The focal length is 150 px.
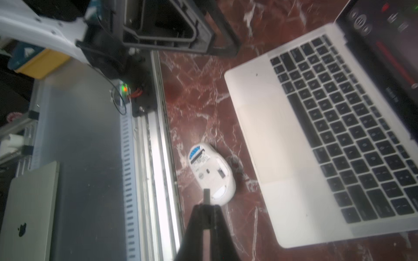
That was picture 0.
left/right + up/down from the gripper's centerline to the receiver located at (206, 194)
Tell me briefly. 0.000m right and 0.003m up in the end effector's frame.
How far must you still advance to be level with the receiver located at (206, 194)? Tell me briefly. Roughly 0.010m ahead of the tips.
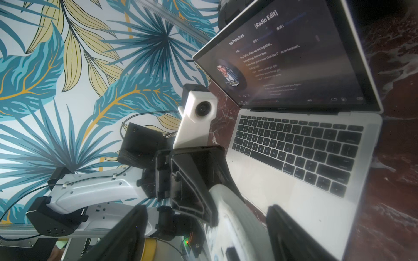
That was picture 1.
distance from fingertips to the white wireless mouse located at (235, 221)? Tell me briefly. 0.024m, roughly.
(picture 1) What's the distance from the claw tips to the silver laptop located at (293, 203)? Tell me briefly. It measures 0.243m.
